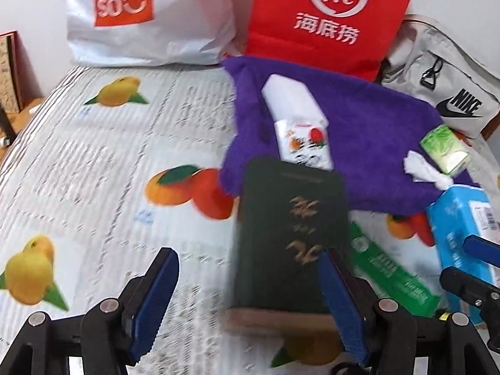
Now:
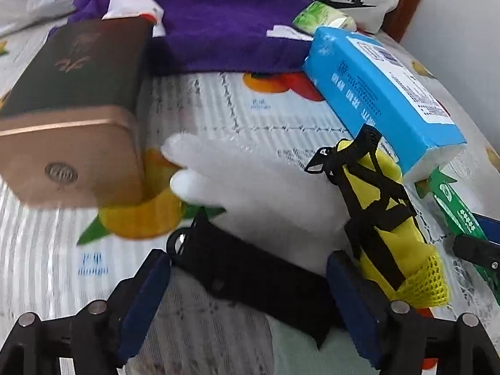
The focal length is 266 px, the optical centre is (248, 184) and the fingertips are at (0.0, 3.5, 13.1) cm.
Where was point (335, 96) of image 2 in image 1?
[444, 247]
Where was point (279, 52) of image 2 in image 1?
[417, 202]
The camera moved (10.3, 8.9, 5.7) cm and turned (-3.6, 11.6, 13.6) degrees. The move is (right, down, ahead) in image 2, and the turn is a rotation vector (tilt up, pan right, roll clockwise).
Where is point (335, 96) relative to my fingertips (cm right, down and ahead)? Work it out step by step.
Match in image 1: (444, 247)
Lens distortion: too large to triangulate
Depth ≈ 22.3 cm
Right of the camera ≈ 7.9 cm
Down from the camera ≈ -8.1 cm
Offset = (right, down, depth) − fingertips = (7.9, -8.1, 22.3) − (0.0, 3.5, 13.1) = (7.9, -11.6, 9.2) cm
Between the fingers? no
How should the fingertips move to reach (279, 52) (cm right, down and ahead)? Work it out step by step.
Match in image 1: (417, 202)
Lens distortion: too large to triangulate
Depth ≈ 22.6 cm
Right of the camera ≈ 2.9 cm
Down from the camera ≈ -12.3 cm
Offset = (right, down, depth) − fingertips = (2.9, -12.3, 22.6) − (0.0, 3.5, 13.1) = (2.9, -15.8, 9.5) cm
Between the fingers? no
